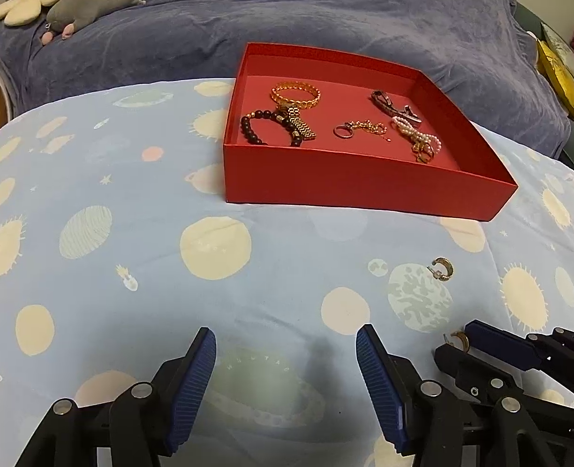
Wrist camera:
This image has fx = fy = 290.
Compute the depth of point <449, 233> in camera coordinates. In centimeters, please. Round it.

It's 21 centimeters away.

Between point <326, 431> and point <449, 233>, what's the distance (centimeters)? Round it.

Somewhere around 18 centimeters.

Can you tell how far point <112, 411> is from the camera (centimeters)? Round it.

Roughly 6 centimeters.

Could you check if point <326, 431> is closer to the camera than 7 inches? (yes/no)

yes

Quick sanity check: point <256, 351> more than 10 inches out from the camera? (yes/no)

no

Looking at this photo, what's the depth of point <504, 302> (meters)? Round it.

0.18 meters, roughly.

